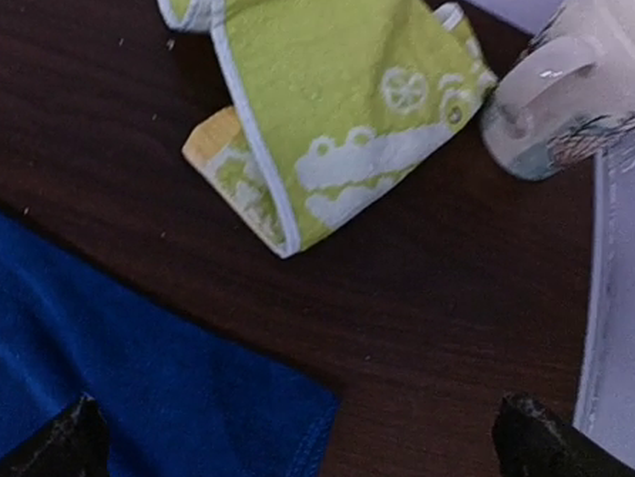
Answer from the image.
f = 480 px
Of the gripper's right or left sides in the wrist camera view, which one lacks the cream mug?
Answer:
Left.
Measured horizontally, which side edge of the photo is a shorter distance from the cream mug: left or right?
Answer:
Right.
